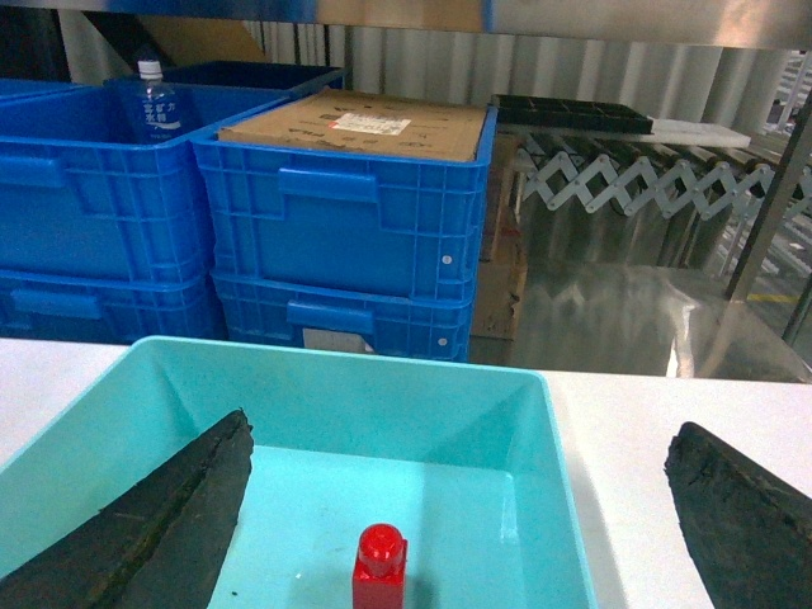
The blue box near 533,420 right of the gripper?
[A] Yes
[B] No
A
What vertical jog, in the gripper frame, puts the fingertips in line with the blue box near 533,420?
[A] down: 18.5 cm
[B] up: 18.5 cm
A
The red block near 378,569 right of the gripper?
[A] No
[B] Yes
A
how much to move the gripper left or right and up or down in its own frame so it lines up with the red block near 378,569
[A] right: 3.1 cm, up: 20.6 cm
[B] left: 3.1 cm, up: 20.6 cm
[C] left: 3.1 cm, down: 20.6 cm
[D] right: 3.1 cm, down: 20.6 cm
C
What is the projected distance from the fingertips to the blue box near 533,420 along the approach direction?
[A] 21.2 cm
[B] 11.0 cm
A
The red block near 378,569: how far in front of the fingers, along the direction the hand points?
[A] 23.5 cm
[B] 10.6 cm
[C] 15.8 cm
B
